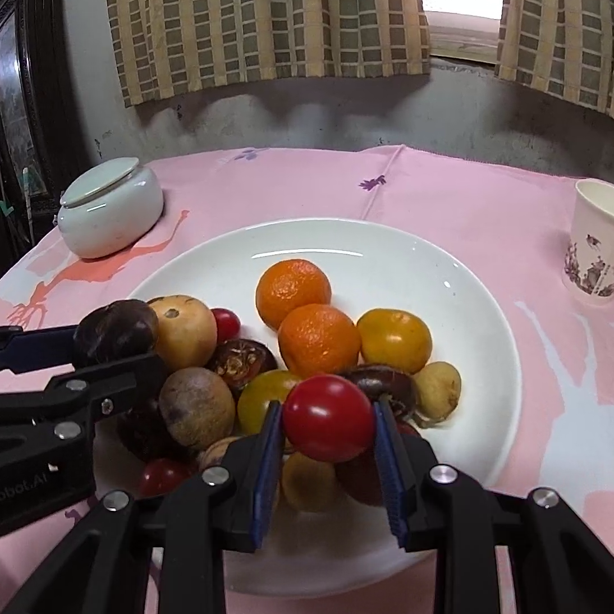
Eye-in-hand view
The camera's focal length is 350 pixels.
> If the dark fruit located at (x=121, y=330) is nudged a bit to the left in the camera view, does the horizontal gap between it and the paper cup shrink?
no
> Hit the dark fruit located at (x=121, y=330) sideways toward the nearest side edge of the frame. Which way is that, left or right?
left
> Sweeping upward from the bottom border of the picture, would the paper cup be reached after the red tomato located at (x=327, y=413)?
yes
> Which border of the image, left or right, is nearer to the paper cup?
right
